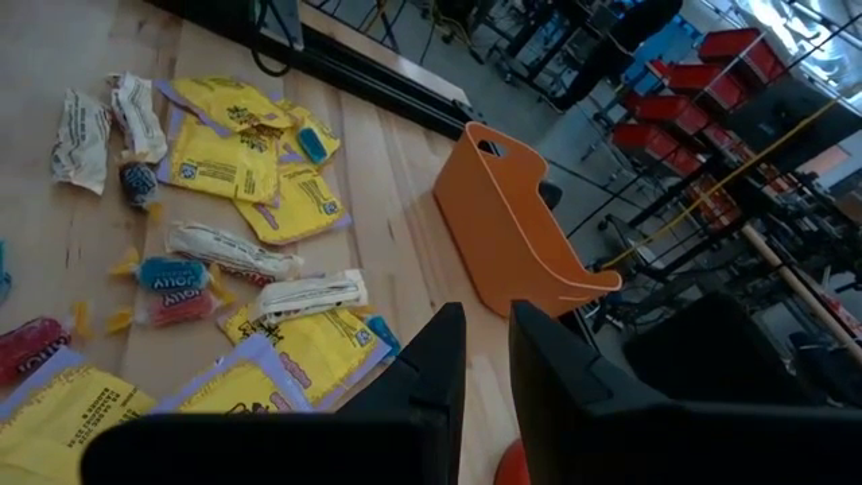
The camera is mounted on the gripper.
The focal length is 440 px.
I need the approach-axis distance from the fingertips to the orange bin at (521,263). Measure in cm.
approximately 24.1cm

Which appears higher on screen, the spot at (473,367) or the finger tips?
the finger tips

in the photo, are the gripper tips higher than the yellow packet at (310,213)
no

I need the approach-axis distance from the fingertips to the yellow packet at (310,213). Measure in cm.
approximately 22.3cm

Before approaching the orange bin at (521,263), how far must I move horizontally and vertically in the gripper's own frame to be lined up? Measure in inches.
right 2.4in, then down 3.4in

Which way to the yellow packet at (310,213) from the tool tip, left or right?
left

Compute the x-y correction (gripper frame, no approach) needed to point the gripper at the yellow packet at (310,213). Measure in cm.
left 10.6cm, then down 3.9cm

